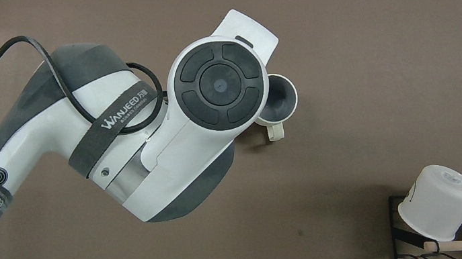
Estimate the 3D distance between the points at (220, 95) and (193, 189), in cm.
9.0
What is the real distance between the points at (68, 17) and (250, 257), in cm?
56.6
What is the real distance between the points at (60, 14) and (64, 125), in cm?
57.6
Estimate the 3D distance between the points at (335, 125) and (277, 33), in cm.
20.4
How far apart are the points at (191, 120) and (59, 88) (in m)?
0.112
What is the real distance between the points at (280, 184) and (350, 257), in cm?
17.9
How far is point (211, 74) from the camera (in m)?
0.344
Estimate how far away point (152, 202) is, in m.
0.381
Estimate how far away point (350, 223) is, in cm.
83.7
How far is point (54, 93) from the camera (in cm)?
36.6
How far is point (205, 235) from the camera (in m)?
0.836
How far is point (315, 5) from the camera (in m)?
0.881
